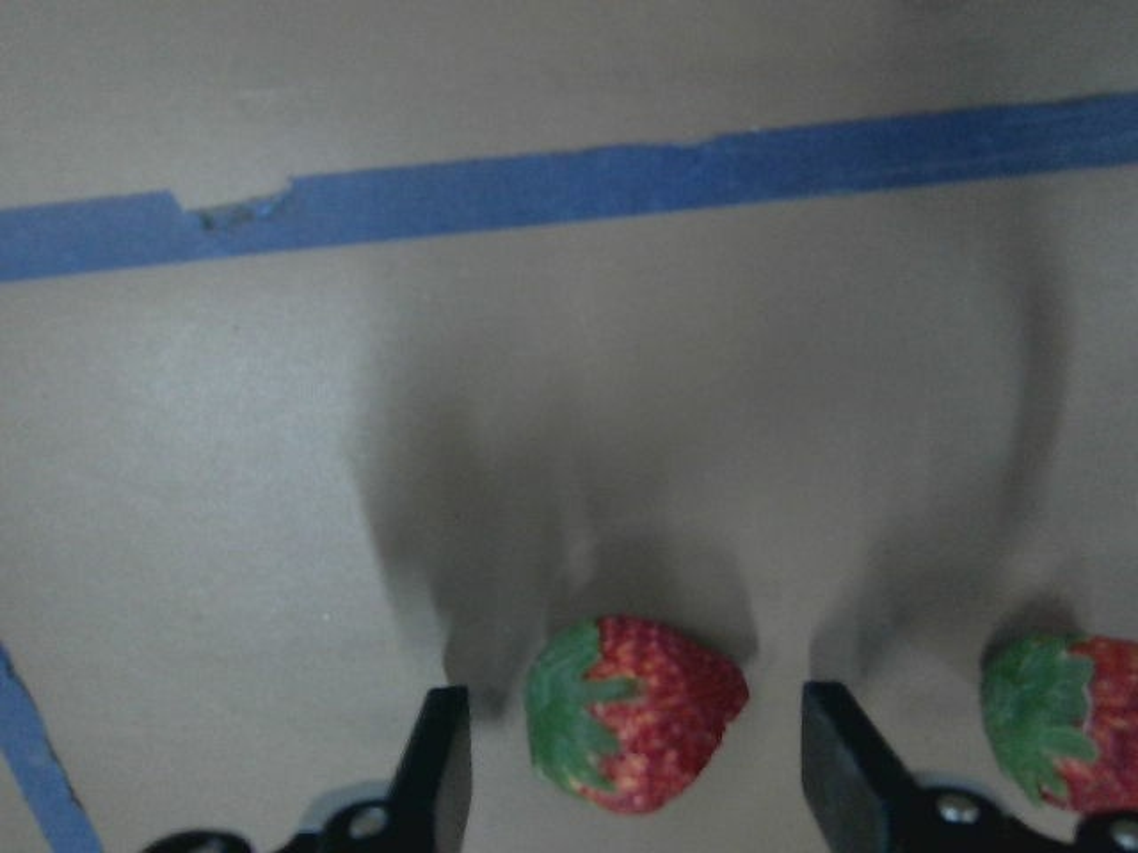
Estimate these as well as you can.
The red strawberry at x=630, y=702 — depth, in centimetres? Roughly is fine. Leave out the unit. 13
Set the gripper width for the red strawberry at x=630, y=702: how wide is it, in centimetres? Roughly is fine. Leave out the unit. 3
